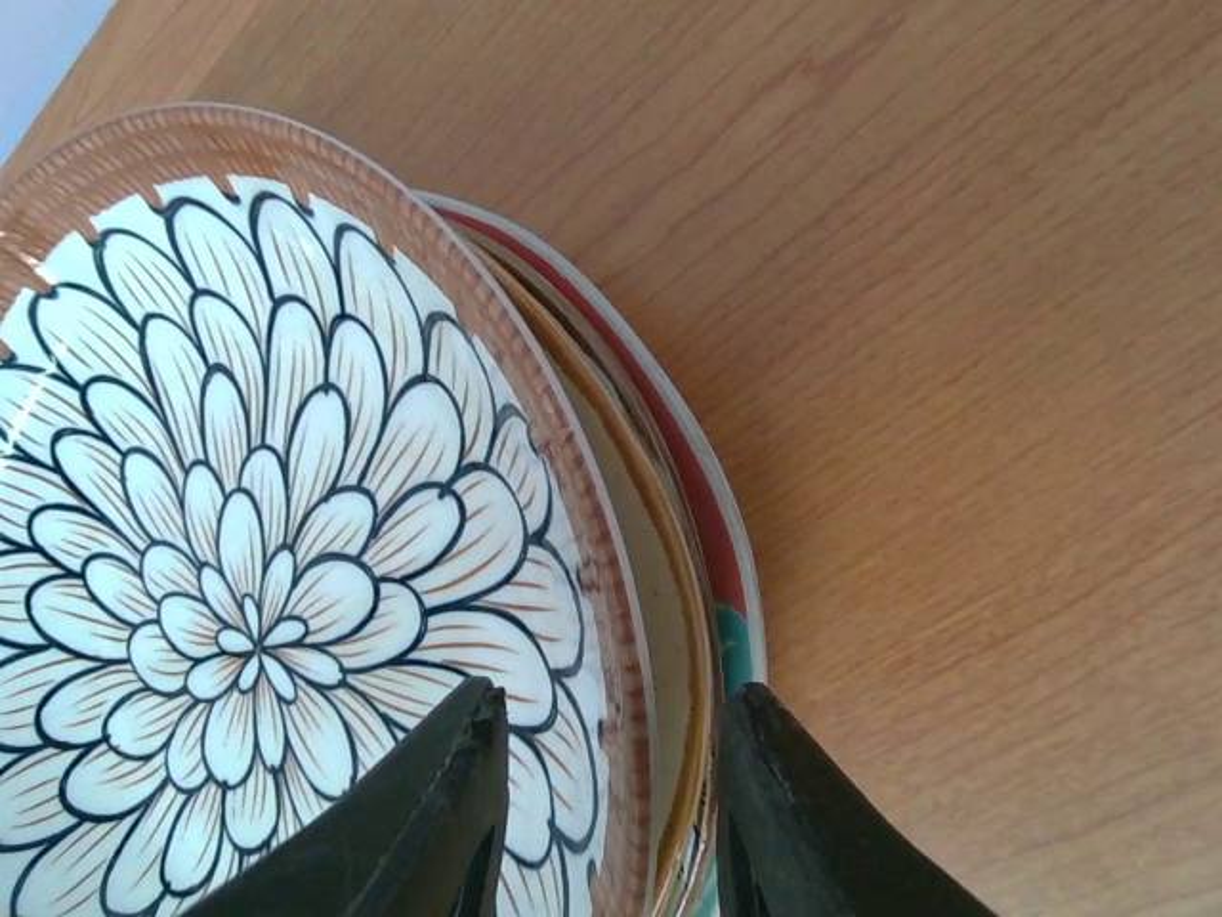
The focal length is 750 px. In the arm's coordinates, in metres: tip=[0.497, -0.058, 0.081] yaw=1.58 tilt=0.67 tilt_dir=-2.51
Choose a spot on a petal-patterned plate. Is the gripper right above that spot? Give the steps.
Petal-patterned plate: pixel (302, 495)
Going straight down, the gripper lands at: (623, 708)
Error right in the picture ≈ -0.084 m
Error up in the picture ≈ 0.027 m
Picture right, in the arm's axes = (cos(yaw), sin(yaw)) = (cos(1.58), sin(1.58)) = (-0.009, 1.000)
Picture up, in the arm's axes = (-sin(yaw), cos(yaw)) = (-1.000, -0.009)
Move = error right × picture right + error up × picture up = -0.084 × (-0.009, 1.000) + 0.027 × (-1.000, -0.009) = (-0.026, -0.084) m
New position = tip + move = (0.497, -0.058) + (-0.026, -0.084) = (0.471, -0.142) m
Length of the move = √((-0.026)² + (-0.084)²) = 0.088 m
Lined up (within 0.02 m)? 0.088 ≥ 0.02, so no
